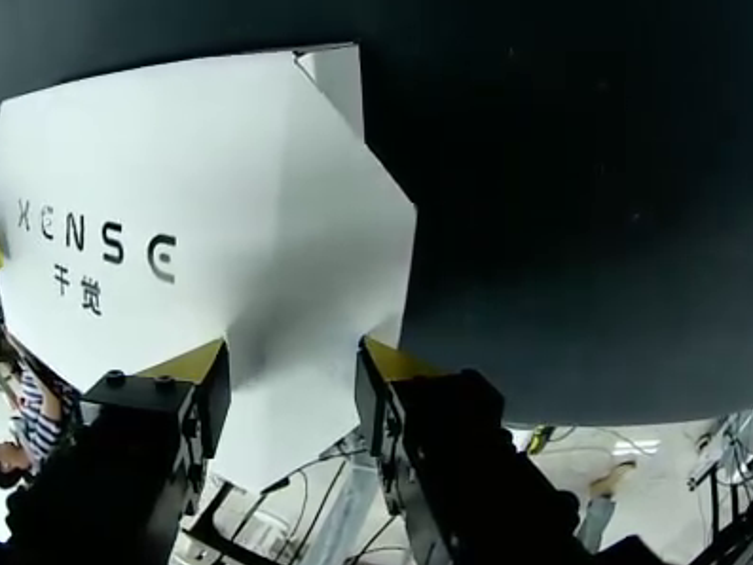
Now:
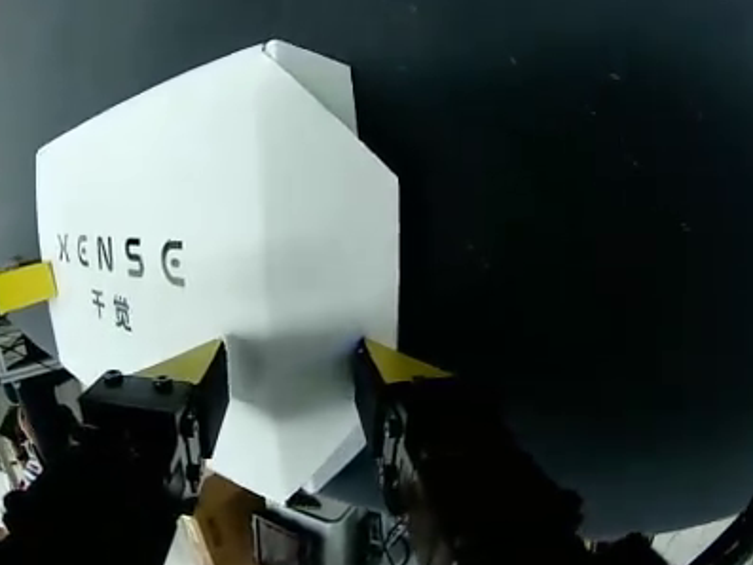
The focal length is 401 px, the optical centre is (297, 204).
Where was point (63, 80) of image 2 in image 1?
[4, 23]
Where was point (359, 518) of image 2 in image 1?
hidden
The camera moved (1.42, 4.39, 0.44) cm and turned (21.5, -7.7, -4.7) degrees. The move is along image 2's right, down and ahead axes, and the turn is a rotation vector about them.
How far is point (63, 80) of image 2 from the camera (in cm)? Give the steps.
In image 1: (4, 23)
Lens distortion: too large to triangulate
Depth ≈ 27.5 cm
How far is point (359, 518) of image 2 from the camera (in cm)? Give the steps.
In image 1: hidden, so can't triangulate
Depth ≈ 75.6 cm
